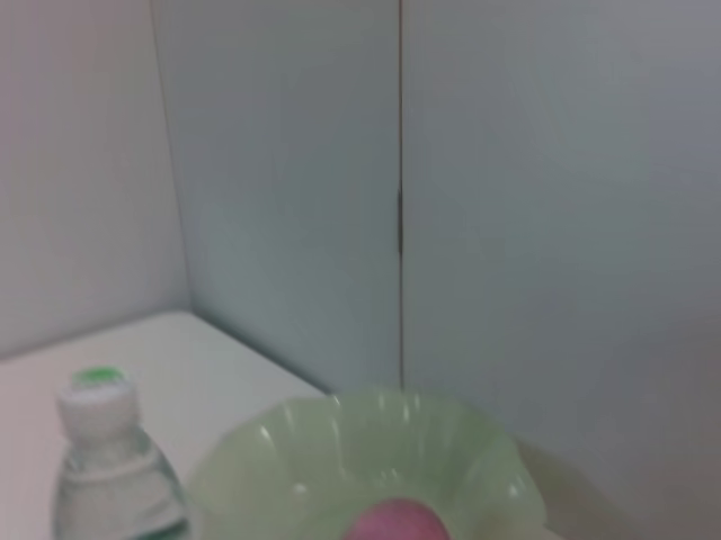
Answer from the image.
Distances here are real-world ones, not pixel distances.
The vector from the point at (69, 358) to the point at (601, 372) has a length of 54.8 cm.
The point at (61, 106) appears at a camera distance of 69.9 cm.
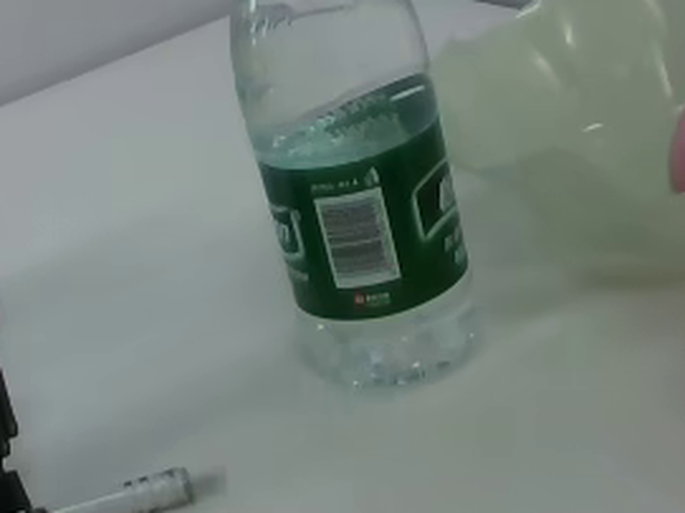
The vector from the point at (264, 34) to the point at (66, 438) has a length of 15.9 cm.
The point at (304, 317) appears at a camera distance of 50.9 cm.
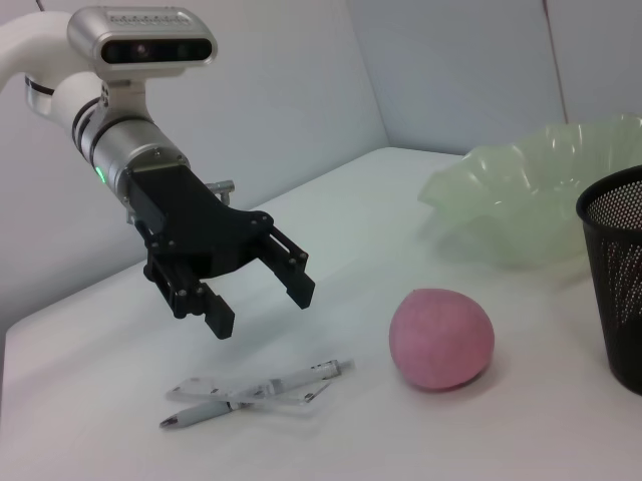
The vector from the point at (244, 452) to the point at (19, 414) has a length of 27.0 cm.
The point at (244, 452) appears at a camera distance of 39.8 cm.
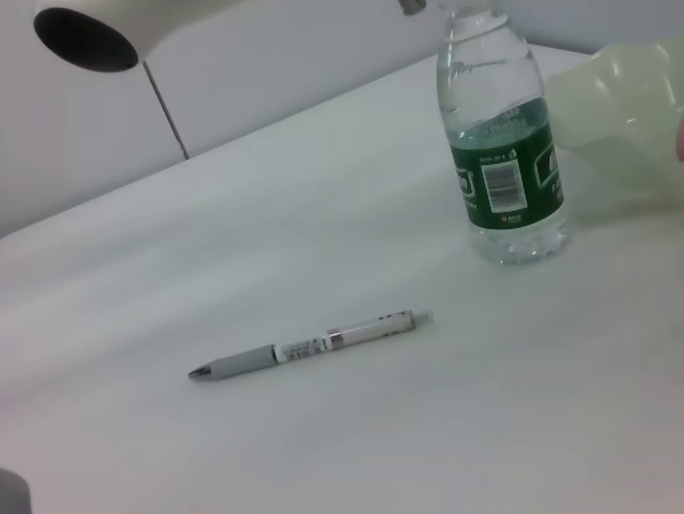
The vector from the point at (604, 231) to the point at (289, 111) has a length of 50.0 cm.
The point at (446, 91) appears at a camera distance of 45.5 cm.
